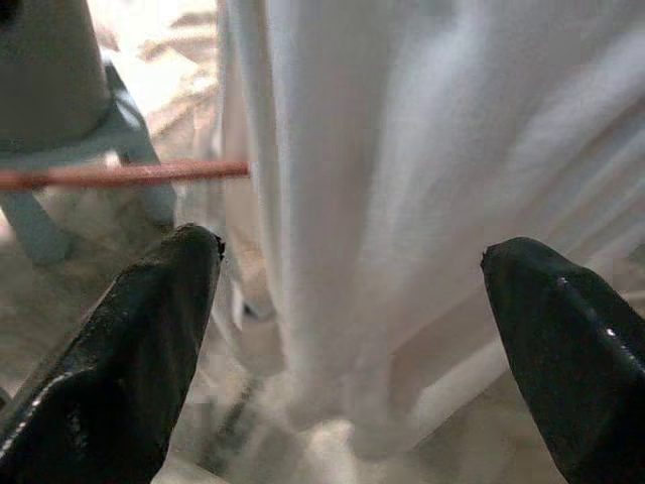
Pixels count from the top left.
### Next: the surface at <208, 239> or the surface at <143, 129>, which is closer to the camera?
the surface at <208, 239>

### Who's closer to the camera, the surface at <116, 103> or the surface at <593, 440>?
the surface at <593, 440>

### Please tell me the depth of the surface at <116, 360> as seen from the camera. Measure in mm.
57mm

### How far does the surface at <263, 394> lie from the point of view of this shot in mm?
790mm

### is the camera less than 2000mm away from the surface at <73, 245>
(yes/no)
yes

